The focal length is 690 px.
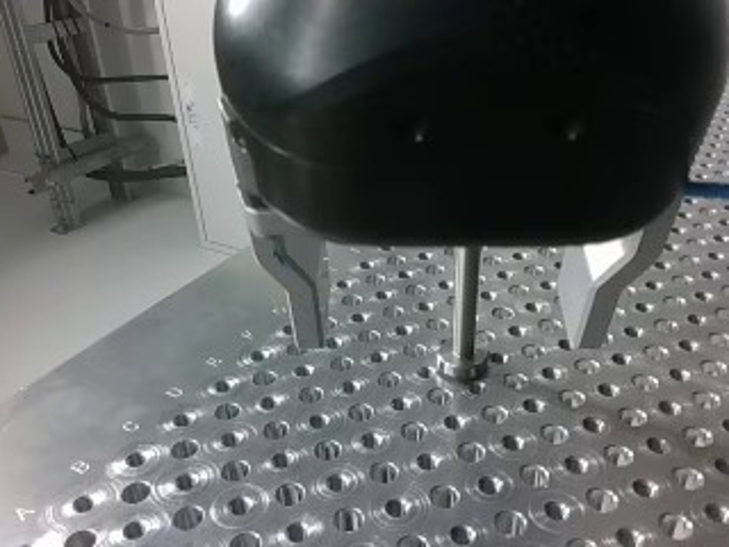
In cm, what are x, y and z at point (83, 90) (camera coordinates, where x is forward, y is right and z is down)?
(193.6, -76.3, -49.8)

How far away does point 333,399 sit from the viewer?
0.782 ft

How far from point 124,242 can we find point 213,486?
1.804 meters

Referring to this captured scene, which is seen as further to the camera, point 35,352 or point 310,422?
point 35,352

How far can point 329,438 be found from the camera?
22.2 centimetres

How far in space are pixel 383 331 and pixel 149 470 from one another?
0.334 ft

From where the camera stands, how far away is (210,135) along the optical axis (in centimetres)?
165.1

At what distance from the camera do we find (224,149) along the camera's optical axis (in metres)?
1.651

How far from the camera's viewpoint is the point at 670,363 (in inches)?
9.81

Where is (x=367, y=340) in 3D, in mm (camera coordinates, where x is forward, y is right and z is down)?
(275, 1, 27)

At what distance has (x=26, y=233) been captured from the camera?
1964 millimetres

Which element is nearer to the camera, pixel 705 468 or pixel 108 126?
pixel 705 468

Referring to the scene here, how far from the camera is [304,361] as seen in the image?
0.258 metres

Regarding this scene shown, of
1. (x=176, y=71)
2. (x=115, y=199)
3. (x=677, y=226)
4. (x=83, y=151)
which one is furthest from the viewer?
(x=115, y=199)

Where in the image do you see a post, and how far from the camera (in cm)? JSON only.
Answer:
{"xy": [463, 283], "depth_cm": 23.3}

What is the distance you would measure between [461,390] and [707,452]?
3.13 inches

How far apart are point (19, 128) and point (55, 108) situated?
559 millimetres

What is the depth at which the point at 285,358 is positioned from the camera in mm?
260
